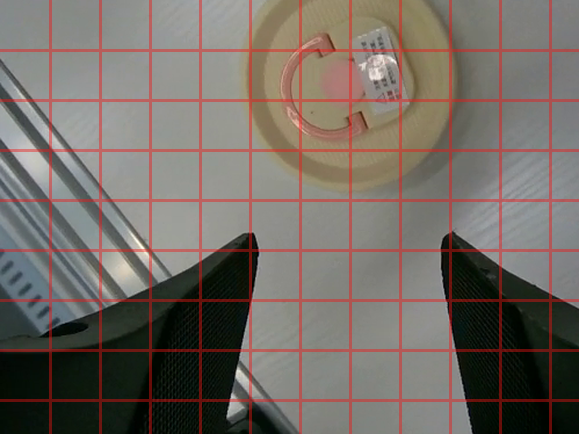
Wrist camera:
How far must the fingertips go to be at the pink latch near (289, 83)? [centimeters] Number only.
12.1
